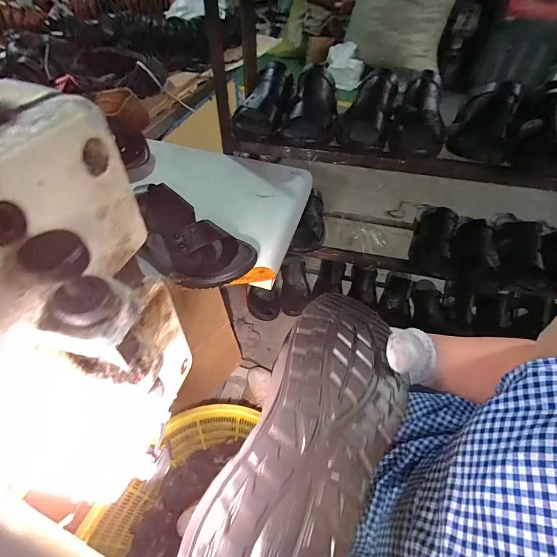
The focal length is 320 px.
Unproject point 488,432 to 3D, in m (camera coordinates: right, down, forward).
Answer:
(0.175, 0.129, 0.265)

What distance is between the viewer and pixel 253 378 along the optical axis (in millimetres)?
1067

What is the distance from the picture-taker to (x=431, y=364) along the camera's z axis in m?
0.364

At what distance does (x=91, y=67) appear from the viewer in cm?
102.2

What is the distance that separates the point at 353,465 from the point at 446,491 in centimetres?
11.0

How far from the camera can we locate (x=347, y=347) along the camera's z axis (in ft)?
0.964

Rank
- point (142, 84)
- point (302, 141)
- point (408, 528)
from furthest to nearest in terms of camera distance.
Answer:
point (142, 84), point (302, 141), point (408, 528)

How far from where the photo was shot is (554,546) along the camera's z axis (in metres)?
0.187

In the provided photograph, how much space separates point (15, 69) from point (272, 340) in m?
1.179

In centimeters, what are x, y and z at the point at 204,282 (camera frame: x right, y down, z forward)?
(-10.8, 0.7, 46.7)

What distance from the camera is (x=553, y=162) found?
0.619 meters

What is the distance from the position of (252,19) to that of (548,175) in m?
0.694

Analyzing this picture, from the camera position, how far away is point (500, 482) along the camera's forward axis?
22.9 cm

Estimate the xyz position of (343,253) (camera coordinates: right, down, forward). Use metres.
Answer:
(0.192, -0.074, 0.936)

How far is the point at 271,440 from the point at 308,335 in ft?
0.317

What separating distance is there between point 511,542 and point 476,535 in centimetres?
2.8

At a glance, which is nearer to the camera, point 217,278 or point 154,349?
point 154,349

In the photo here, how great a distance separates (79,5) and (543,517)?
2190mm

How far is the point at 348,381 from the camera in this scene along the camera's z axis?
0.883 feet

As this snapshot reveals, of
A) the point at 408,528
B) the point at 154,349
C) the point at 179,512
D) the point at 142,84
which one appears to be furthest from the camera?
the point at 142,84

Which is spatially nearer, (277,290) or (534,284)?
(534,284)

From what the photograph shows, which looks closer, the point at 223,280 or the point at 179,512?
the point at 223,280

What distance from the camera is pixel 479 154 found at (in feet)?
2.324
